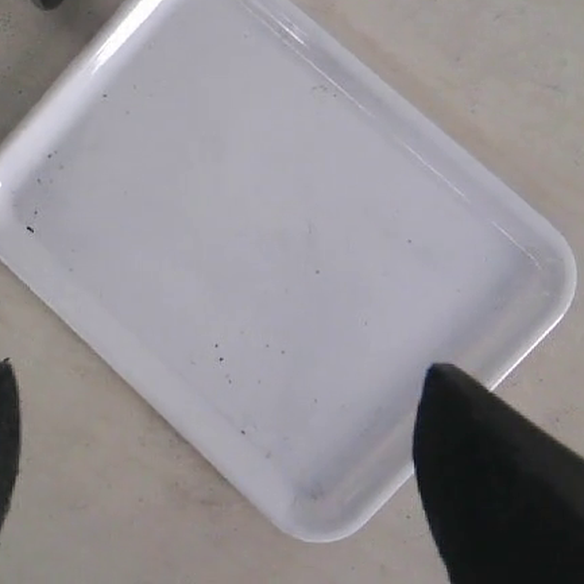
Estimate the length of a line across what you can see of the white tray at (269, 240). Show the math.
Physical span ≈ 19.4 cm
Opposite edges: (129, 382), (401, 98)
Span in the image = √((401 − 129)² + (382 − 98)²) = 393 px
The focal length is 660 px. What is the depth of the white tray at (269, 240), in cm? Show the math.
Depth = focal length × physical span / span in the image = 660 × 19.4 / 393 = 32.6 cm
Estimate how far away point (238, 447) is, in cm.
33.4
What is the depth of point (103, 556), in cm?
34.4
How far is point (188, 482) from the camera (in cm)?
33.9
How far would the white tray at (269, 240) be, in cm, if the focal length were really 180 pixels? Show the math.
Depth = focal length × physical span / span in the image = 180 × 19.4 / 393 = 8.9 cm
